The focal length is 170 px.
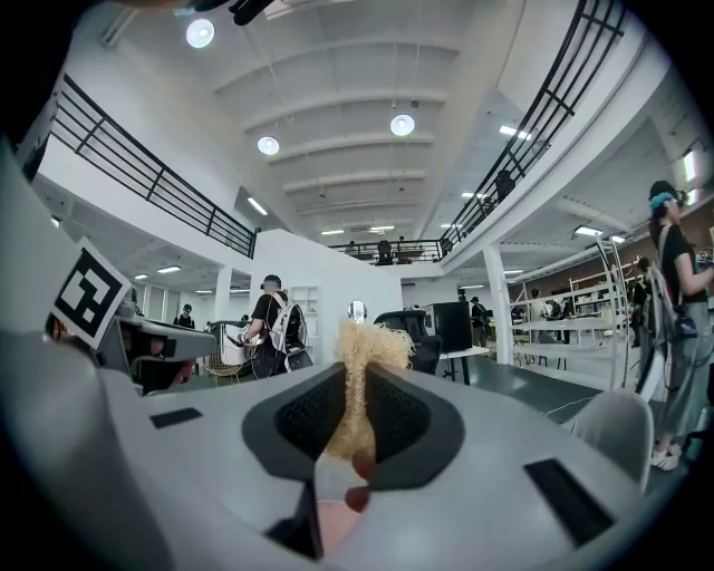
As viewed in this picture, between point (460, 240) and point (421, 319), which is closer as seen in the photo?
point (421, 319)

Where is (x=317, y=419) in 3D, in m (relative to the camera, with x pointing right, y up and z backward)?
(-0.021, -0.074, -0.073)

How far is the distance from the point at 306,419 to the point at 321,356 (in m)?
3.800

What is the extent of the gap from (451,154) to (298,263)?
491.0 cm

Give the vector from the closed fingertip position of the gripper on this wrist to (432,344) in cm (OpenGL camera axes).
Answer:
(40.8, -28.6, -71.7)

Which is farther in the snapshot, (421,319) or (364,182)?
(364,182)

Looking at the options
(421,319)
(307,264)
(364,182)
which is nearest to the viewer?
(421,319)

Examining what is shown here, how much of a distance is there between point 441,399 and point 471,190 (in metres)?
6.272

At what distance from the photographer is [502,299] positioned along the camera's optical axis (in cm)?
255.5

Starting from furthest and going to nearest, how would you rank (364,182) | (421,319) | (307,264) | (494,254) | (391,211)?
(391,211) > (364,182) > (307,264) > (494,254) > (421,319)

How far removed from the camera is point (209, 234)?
2.914m

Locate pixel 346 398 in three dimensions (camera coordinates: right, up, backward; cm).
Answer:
(-0.7, -7.9, -9.9)

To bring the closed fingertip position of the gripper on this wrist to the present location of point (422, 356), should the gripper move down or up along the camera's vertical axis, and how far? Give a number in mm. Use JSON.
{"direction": "down", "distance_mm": 340}

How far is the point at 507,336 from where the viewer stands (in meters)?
2.402

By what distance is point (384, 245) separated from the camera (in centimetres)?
561.6

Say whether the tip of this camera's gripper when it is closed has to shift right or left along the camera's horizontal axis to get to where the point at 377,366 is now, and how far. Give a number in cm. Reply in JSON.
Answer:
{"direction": "right", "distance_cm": 2.0}

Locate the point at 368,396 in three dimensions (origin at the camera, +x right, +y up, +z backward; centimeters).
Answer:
(0.8, -7.5, -9.7)

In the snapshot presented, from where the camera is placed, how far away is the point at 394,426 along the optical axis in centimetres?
7.1

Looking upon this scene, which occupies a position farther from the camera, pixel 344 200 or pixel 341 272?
pixel 344 200

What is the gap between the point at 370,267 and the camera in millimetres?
3894

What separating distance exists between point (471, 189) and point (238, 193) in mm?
7134

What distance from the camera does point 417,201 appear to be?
6.204 m

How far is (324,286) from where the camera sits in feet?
12.410

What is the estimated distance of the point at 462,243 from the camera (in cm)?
372.9

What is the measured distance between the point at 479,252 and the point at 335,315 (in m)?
3.501

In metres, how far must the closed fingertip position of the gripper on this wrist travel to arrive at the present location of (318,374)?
0.025

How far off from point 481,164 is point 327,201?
5.318 metres
